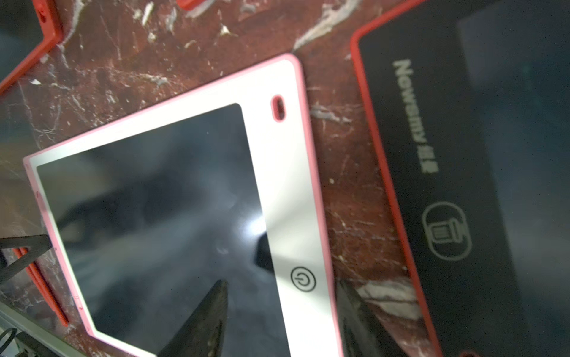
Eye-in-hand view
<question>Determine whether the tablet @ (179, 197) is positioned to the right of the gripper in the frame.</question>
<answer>No.</answer>
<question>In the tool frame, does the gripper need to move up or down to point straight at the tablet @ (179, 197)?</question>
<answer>Go up.</answer>
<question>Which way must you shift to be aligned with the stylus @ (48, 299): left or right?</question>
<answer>Pretty sure it's left.</answer>
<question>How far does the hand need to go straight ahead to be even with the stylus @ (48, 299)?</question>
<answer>3.8 inches ahead.</answer>
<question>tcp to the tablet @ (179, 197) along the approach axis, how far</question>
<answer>1.6 inches ahead.</answer>
